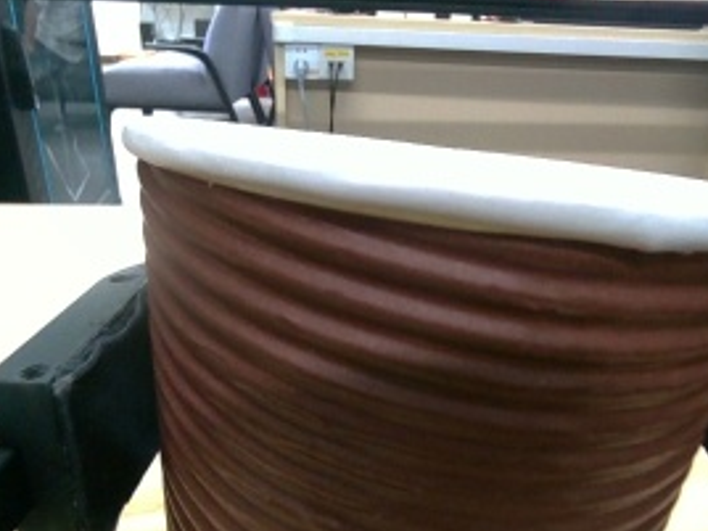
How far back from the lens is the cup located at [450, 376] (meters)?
0.051 m.
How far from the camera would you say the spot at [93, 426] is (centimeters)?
6.8 cm.
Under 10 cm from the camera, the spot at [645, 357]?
Yes.
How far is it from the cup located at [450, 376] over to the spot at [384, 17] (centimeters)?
148.4 cm.
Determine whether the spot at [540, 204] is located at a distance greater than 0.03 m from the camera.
Yes.
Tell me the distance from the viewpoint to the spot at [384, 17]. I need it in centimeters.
139.7 cm.
